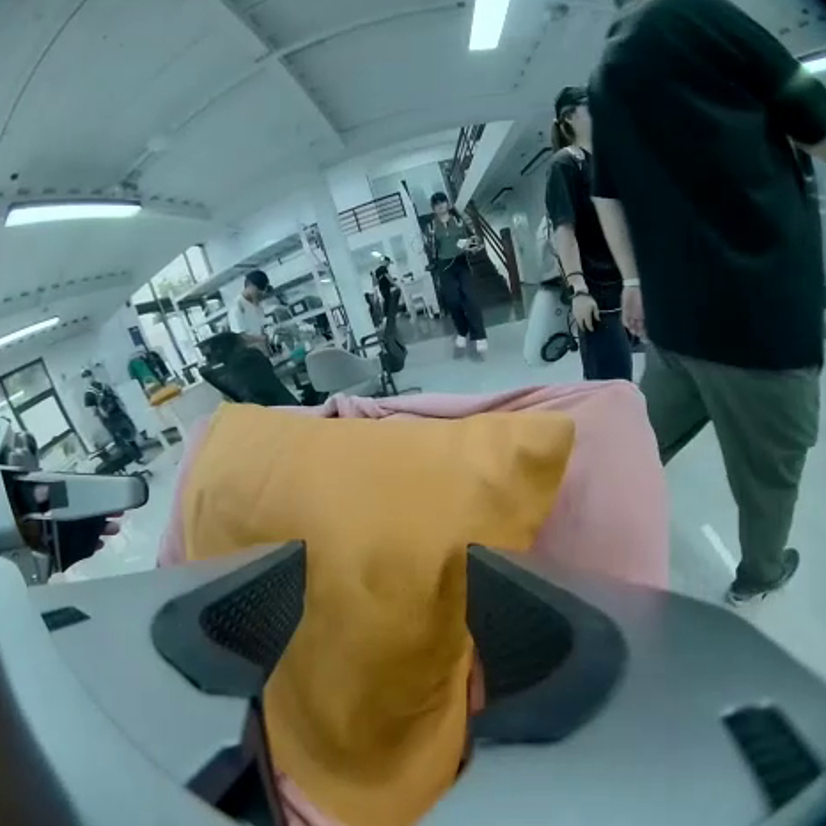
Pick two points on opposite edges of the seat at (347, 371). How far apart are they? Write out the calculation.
Real size ~ 44.7 cm
Edges: (308, 367), (382, 375)
Apparent size = sqrt((382 - 308)**2 + (375 - 367)**2) = 74 px
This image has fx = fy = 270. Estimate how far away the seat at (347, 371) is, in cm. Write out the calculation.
Depth = focal length * real size / apparent size = 270 * 44.7 / 74 = 163.1 cm
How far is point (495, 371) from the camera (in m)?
2.49
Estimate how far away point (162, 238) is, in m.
2.46
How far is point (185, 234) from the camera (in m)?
2.64
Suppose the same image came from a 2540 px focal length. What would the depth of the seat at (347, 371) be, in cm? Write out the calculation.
Depth = focal length * real size / apparent size = 2540 * 44.7 / 74 = 1534.3 cm
